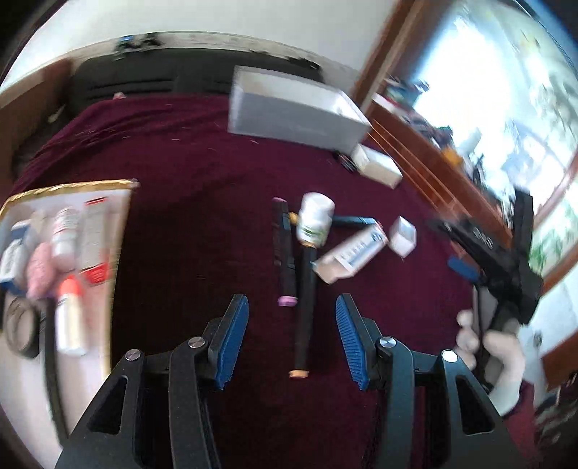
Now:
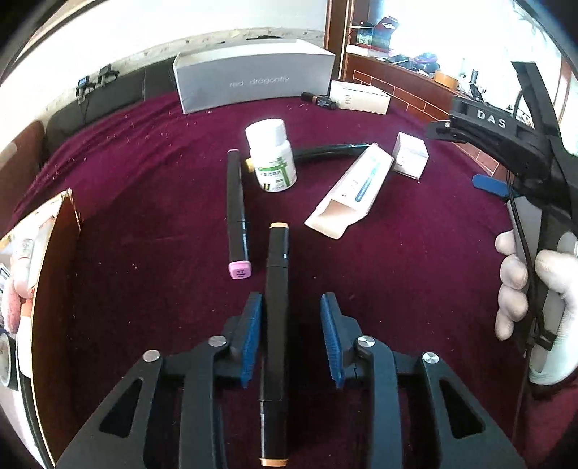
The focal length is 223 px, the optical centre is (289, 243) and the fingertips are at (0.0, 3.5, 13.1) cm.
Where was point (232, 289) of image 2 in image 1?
[278, 314]
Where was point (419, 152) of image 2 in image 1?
[410, 238]
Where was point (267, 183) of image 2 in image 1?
[306, 240]
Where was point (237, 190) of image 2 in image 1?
[286, 239]
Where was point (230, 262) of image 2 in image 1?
[282, 295]
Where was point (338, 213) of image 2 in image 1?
[335, 267]
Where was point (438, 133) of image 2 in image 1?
[438, 229]
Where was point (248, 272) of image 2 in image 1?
[293, 304]
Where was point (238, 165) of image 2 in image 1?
[287, 217]
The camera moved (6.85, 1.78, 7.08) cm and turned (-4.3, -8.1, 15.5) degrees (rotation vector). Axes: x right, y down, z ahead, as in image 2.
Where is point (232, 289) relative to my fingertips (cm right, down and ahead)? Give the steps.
In image 1: (278, 314)
Lens distortion: small
Without the rotation = (278, 314) rotated by (4.3, 8.1, -15.5) degrees = (326, 293)
Disparity in x = 326 - 232 = 94 px
Pixels from centre = 326 - 289 = 37 px
Depth = (focal length * move right - pixels from centre * move ahead) / disparity = (223 * 6.85 - 37 * 7.08) / 94 = (1527.55 - 261.96) / 94 = 1265.59 / 94 = 13.5 cm
Right of the camera ~ -3.6 cm
Down from the camera ~ 2.9 cm
From the fingertips = (right, down, depth) - fingertips = (-3.6, 2.9, 13.5) - (0.0, 3.5, 13.1) = (-3.6, -0.6, 0.4) cm
Between the fingers? maybe
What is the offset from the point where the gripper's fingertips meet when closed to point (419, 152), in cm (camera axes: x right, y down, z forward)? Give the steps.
In image 1: (410, 238)
Lens distortion: too large to triangulate
Depth ~ 19.2 cm
Right of the camera ~ 13.8 cm
Down from the camera ~ -9.7 cm
From the fingertips = (right, down, depth) - fingertips = (13.8, -9.7, 19.2) - (0.0, 3.5, 13.1) = (13.8, -13.2, 6.1) cm
Between the fingers? no
